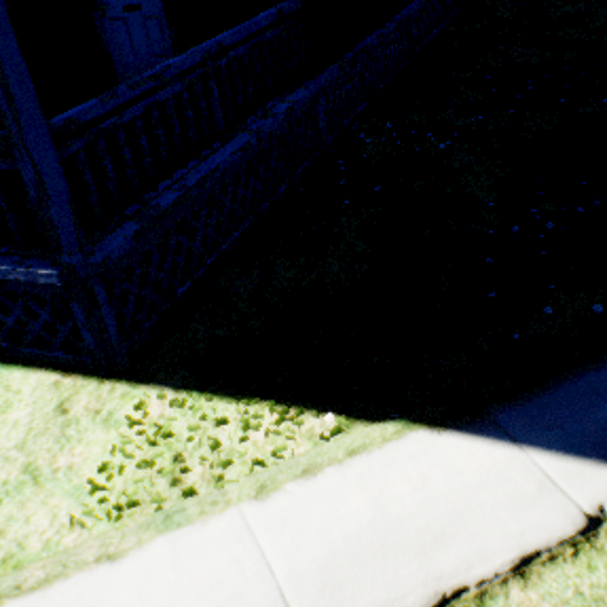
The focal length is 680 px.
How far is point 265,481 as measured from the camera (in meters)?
4.39

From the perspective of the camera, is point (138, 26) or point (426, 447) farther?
point (138, 26)

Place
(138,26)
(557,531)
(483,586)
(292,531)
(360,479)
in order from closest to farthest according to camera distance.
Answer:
(483,586), (557,531), (292,531), (360,479), (138,26)

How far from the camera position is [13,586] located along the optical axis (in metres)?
3.96

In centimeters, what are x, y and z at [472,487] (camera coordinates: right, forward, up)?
(105, 411, -115)

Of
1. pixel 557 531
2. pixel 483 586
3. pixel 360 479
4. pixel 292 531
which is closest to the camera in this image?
pixel 483 586

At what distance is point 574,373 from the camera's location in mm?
4879

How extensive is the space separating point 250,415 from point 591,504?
245cm

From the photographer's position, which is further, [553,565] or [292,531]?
[292,531]

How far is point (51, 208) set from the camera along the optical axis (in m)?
4.97

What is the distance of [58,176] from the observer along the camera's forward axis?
4.95m

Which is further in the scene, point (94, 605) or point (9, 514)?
point (9, 514)

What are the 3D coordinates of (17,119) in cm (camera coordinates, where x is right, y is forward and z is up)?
(-189, 463, 121)

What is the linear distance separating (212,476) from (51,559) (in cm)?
109

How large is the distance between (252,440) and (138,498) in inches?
34.2

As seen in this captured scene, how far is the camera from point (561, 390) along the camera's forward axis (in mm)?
4744

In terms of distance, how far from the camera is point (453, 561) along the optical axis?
3.70 metres

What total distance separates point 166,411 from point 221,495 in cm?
117

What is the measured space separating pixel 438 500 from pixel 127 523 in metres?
1.99

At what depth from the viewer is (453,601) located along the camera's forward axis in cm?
349

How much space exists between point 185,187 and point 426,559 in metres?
4.01

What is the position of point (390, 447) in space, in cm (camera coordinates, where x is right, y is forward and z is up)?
(59, 450, -98)

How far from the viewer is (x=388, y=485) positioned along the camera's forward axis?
13.9 ft
